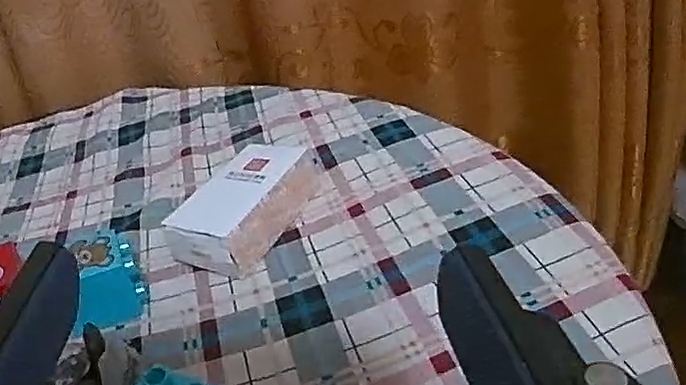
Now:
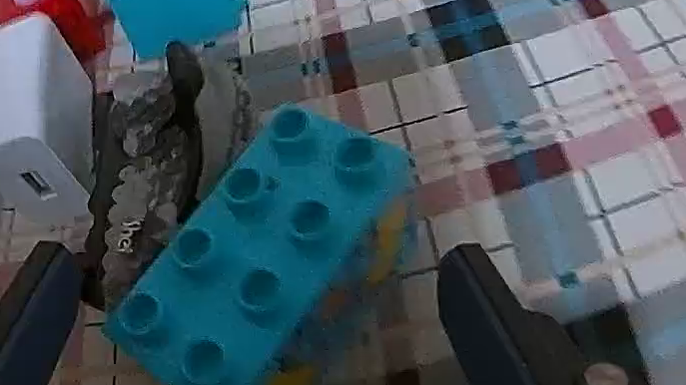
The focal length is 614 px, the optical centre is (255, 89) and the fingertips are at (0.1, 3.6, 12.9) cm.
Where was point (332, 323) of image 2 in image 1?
out of view
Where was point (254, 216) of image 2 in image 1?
out of view
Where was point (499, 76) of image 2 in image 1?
[323, 344]
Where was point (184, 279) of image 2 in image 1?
out of view
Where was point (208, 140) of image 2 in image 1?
out of view
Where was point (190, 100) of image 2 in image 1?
[95, 362]
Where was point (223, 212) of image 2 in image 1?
out of view
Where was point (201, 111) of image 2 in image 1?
[102, 369]
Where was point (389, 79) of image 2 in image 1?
[244, 350]
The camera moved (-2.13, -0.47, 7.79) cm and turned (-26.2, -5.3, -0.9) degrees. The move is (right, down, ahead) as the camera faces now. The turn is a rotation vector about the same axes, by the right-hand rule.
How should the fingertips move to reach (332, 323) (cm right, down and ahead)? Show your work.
Same point in image 1: out of view, so can't triangulate
Depth: about 11.3 cm
Right of the camera: about 1.5 cm
Down from the camera: about 4.6 cm
Offset = (right, down, depth) - fingertips = (1.5, 4.6, 11.3) - (0.1, 3.6, 12.9) = (1.4, 1.0, -1.6) cm
Between the fingers? yes
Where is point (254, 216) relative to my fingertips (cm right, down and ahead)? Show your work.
Same point in image 1: out of view, so can't triangulate
Depth: about 11.6 cm
Right of the camera = (x - centre x) * depth / focal length = (254 - 255) * 11.6 / 614 = 0.0 cm
Down from the camera = (y - centre y) * depth / focal length = (216 - 89) * 11.6 / 614 = 2.4 cm
Offset = (right, down, depth) - fingertips = (0.0, 2.4, 11.6) - (0.1, 3.6, 12.9) = (-0.1, -1.2, -1.3) cm
Between the fingers? maybe
